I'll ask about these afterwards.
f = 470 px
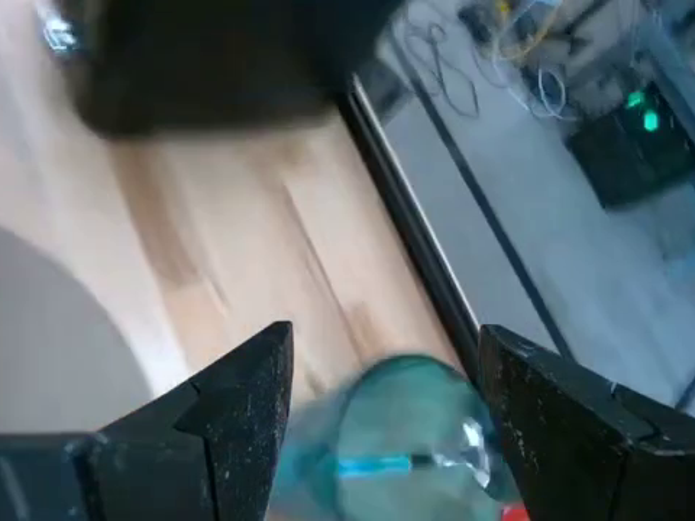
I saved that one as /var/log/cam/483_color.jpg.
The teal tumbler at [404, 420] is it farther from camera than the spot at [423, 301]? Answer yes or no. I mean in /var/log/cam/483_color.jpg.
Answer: No.
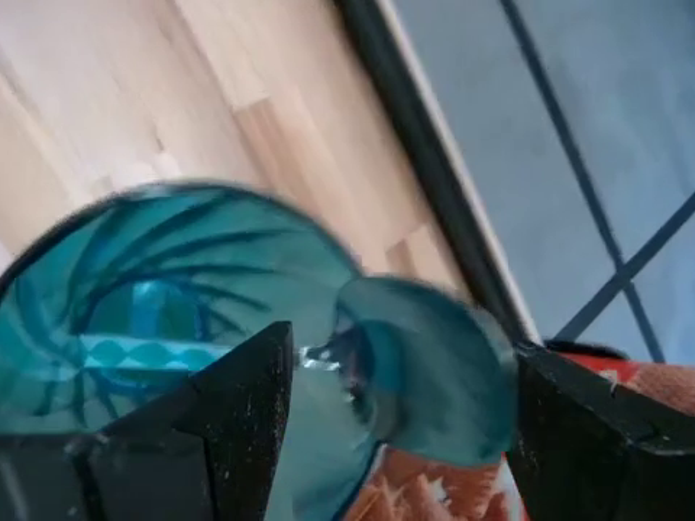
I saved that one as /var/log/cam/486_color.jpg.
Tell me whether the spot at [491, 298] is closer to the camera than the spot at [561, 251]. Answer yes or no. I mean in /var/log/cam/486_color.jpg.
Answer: Yes.
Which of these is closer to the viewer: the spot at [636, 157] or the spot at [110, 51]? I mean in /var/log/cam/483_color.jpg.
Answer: spot at [110, 51]
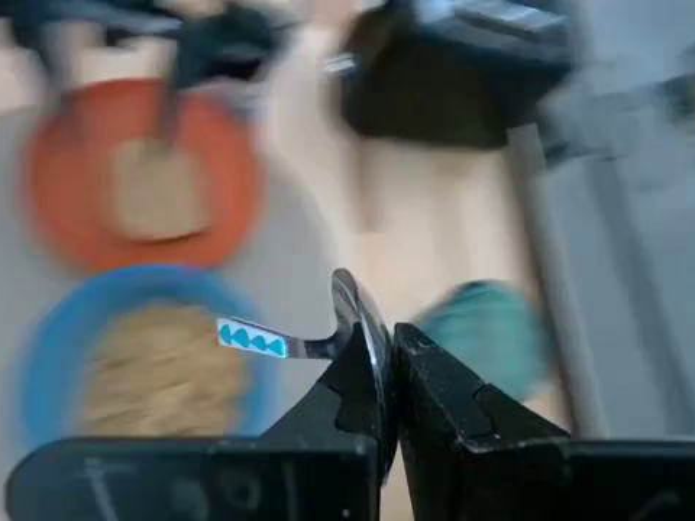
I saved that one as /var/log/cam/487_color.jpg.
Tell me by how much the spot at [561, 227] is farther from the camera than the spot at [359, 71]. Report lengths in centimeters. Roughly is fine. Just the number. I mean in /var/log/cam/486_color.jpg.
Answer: 138
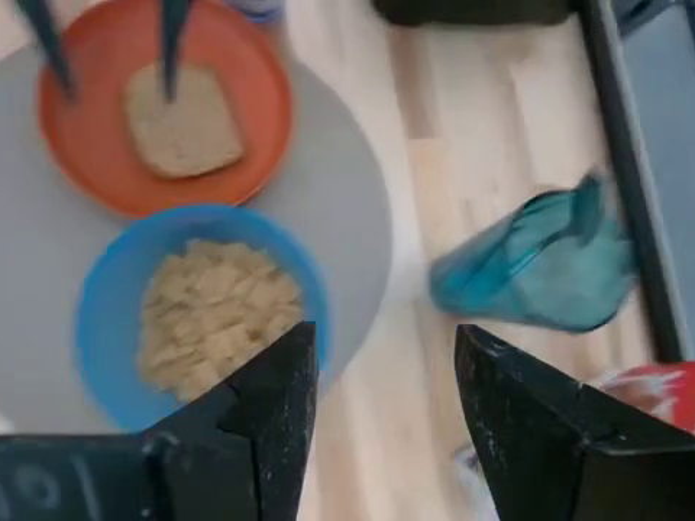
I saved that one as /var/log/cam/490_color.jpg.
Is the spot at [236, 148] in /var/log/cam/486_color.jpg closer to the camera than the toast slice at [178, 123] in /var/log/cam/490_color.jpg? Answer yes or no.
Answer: Yes.
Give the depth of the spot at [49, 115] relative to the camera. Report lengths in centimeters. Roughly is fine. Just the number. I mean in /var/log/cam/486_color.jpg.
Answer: 22
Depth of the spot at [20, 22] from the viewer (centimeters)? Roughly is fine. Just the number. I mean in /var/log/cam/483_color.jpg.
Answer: 34
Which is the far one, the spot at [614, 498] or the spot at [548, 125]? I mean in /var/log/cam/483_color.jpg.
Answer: spot at [548, 125]
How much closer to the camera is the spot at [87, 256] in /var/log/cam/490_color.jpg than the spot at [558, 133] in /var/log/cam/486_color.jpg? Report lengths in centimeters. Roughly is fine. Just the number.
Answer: 134
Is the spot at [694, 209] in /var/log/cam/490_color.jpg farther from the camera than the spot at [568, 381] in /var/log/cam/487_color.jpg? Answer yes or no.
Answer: Yes.
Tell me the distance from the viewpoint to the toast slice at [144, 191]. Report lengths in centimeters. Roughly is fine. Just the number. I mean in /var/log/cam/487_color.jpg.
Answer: 43
